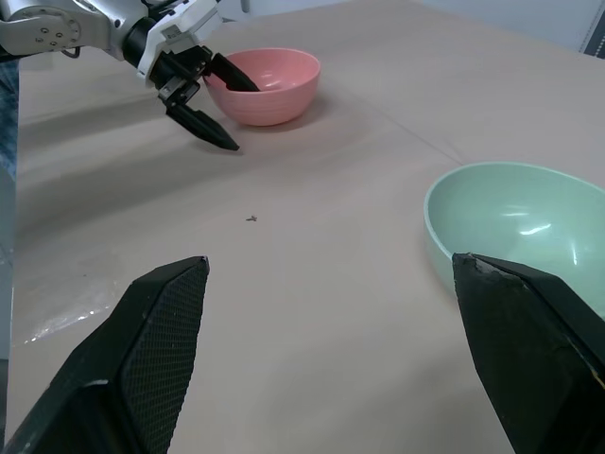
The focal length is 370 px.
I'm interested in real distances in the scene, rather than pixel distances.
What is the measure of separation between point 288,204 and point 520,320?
258 millimetres

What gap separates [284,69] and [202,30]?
14.4 cm

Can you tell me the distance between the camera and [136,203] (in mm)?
330

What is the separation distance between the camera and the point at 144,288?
74 mm

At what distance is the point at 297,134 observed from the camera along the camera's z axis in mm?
405

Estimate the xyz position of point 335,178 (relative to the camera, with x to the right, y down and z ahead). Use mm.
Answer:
(35, -45, 348)

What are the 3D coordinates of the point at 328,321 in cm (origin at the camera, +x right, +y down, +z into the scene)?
(1.9, 5.9, 23.2)

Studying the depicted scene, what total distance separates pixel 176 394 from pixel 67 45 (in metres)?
0.389

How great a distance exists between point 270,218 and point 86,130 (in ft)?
0.891

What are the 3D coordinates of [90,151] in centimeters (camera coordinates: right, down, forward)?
(-22.2, -8.0, 39.6)

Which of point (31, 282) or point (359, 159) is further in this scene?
point (359, 159)

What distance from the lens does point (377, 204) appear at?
31.8cm

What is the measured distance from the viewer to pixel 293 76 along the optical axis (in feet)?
1.507

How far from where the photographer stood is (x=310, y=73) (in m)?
0.438

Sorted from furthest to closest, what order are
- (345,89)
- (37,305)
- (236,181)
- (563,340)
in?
(345,89)
(236,181)
(37,305)
(563,340)

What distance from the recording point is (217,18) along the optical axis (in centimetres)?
34.5

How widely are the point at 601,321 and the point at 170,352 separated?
7.9 centimetres

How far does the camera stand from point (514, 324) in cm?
7.3

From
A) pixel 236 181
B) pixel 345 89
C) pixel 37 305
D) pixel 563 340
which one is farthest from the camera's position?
pixel 345 89

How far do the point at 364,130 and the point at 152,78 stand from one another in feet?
0.731

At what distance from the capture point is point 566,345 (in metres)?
0.060

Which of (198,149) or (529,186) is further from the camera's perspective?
(198,149)

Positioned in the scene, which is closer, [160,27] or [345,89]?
[160,27]
